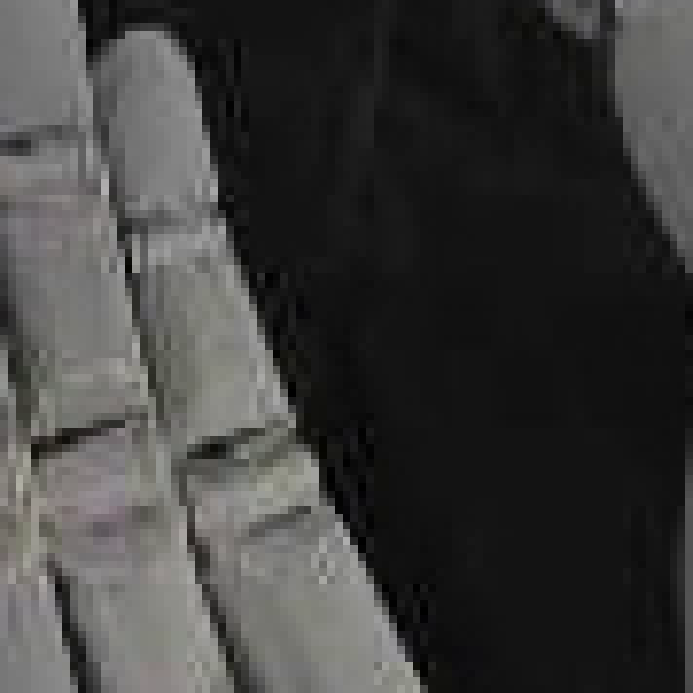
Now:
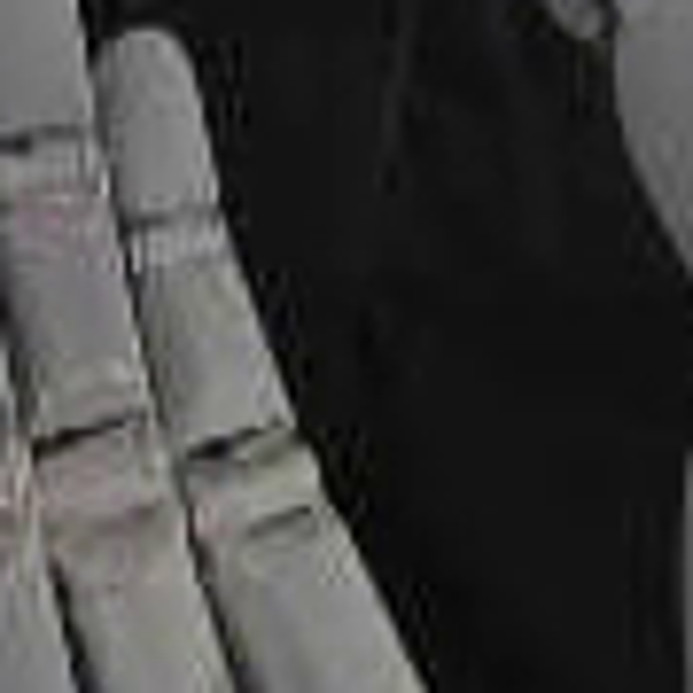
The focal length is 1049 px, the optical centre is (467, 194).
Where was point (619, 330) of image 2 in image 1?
[616, 330]
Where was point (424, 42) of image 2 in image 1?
[406, 43]
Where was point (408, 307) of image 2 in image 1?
[390, 310]
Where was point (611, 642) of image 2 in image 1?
[594, 648]
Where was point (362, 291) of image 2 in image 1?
[342, 294]
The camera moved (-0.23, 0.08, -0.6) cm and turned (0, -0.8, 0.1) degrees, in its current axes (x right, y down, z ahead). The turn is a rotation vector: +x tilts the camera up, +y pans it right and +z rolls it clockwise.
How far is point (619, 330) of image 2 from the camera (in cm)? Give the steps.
In image 1: (616, 330)
Lens distortion: too large to triangulate
Depth ≈ 76.0 cm
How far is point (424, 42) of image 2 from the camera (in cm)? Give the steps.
In image 1: (406, 43)
Lens distortion: too large to triangulate
Depth ≈ 74.2 cm
